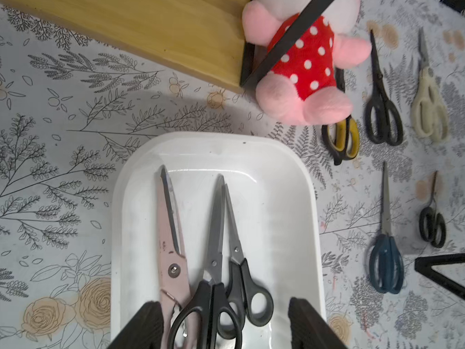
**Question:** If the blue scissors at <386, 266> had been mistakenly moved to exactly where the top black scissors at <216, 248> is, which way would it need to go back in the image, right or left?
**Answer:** right

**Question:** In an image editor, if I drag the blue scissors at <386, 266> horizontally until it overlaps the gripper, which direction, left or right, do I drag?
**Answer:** left

